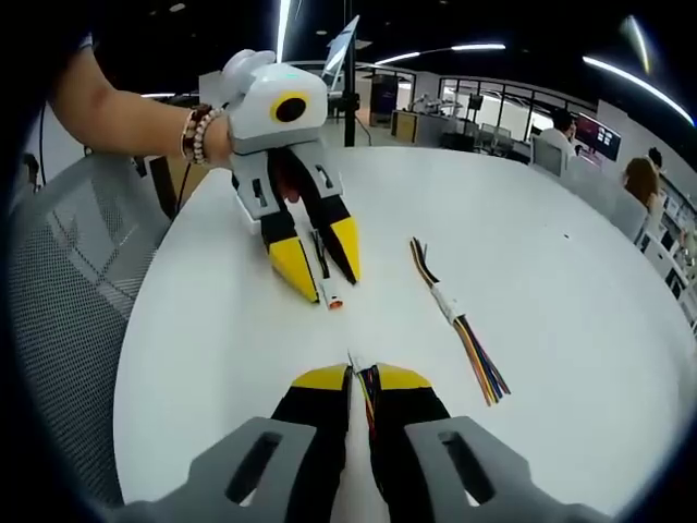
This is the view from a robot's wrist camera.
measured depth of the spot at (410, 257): 20.5 cm.
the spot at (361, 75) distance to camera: 435.5 cm.
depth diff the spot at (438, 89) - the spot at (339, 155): 384.2 cm.
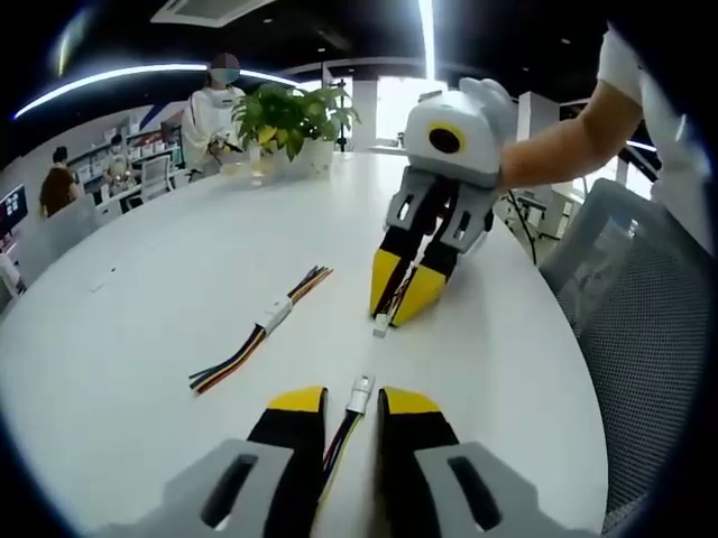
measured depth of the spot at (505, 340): 15.6 cm.
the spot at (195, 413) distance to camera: 10.0 cm.
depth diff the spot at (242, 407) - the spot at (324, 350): -4.1 cm.
